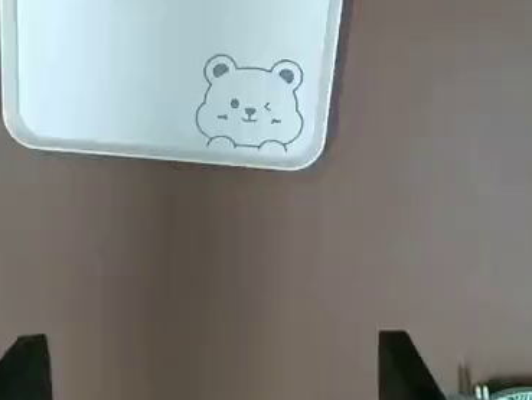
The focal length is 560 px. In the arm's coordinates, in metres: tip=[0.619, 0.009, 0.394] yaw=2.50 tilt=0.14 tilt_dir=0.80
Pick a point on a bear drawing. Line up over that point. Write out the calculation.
Bear drawing: at (250, 109)
Going straight down, the gripper lands at: (249, 94)
Gap right in the image ≈ 0.000 m
Gap up in the image ≈ -0.014 m
Image right, in the arm's axes = (cos(yaw), sin(yaw)) = (cos(2.50), sin(2.50)) = (-0.801, 0.598)
Image up, in the arm's axes = (-sin(yaw), cos(yaw)) = (-0.598, -0.801)
Move = gap right · image right + gap up · image up = 0.000 · (-0.801, 0.598) + (-0.014) · (-0.598, -0.801) = (0.008, 0.011) m
Target = tip + move = (0.619, 0.009) + (0.008, 0.011) = (0.627, 0.020) m
Distance to move = √(0.008² + 0.011²) = 0.014 m
Already lined up (within 0.02 m)? 0.014 < 0.02, so yes
